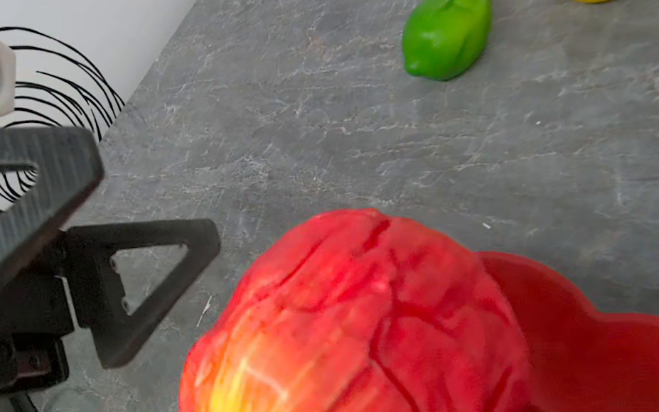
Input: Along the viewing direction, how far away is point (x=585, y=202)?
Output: 28.9 cm
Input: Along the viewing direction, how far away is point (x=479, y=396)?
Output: 8.9 cm
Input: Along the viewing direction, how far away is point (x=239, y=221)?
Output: 39.9 cm
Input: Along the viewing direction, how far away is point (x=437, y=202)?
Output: 32.8 cm
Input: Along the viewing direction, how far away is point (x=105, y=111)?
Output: 65.4 cm
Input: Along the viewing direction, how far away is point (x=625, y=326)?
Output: 20.2 cm
